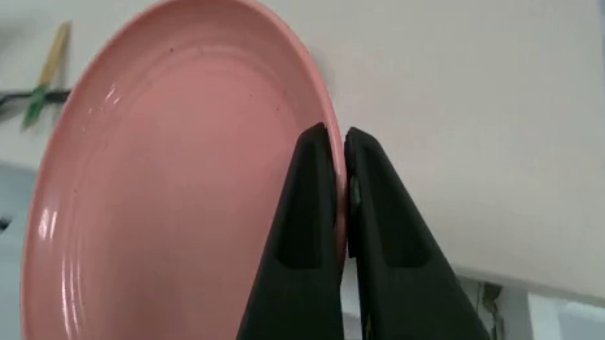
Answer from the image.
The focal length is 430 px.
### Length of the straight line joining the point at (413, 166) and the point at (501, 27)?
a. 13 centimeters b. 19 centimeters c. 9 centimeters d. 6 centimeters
b

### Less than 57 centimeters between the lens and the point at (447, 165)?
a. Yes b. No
a

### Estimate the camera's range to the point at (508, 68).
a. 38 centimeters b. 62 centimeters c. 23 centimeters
a

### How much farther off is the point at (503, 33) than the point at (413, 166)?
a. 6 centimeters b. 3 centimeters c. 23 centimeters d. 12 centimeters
a

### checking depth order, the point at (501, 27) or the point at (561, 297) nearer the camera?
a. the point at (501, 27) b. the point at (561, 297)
b

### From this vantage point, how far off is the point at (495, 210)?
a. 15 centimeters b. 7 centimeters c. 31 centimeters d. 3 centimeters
c

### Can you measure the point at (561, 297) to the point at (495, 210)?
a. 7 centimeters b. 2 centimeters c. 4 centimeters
a

